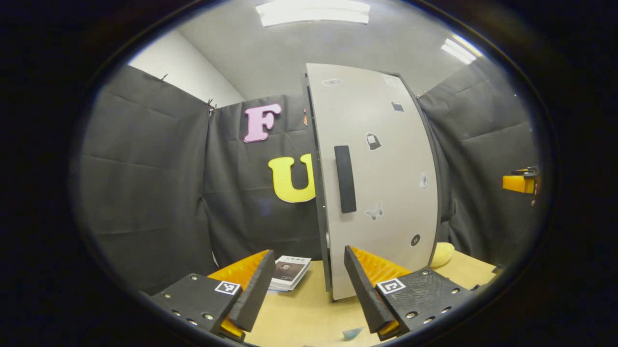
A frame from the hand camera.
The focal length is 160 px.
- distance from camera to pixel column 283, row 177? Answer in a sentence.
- Relative to the camera, pixel column 283, row 177 sits at a depth of 104.5 cm.
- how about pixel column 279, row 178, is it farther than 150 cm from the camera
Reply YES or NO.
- NO
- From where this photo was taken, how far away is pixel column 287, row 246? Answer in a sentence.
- The camera is separated from pixel column 287, row 246 by 101.6 cm.
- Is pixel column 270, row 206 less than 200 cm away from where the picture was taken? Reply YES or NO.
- YES
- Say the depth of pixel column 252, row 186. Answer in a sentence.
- The image puts pixel column 252, row 186 at a depth of 106.6 cm.
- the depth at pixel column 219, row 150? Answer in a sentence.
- The distance between the camera and pixel column 219, row 150 comes out to 107.8 cm.
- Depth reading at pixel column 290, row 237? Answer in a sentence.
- In camera coordinates, pixel column 290, row 237 has a depth of 102.0 cm.
